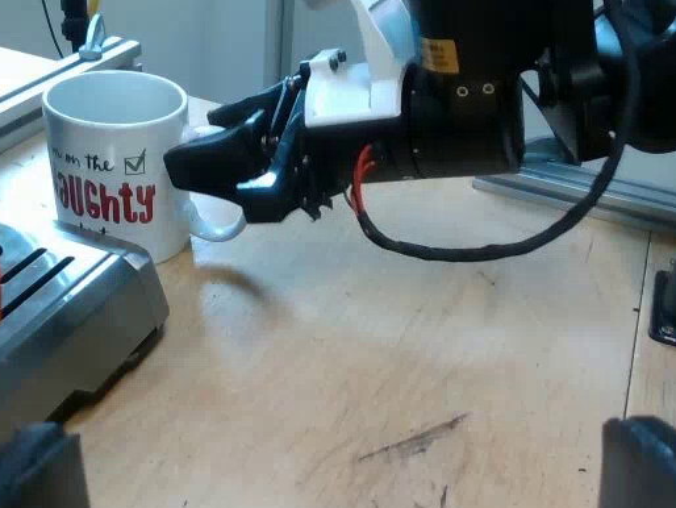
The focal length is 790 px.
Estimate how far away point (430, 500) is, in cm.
36.3
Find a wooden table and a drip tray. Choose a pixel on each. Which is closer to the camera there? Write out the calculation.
Wooden table: at (421, 363), depth ≈ 44.0 cm
Drip tray: at (40, 298), depth ≈ 36.3 cm
Compare the depths: 36.3 < 44.0
Closer: drip tray
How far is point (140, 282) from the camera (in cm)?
39.9
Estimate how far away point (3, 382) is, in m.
0.33
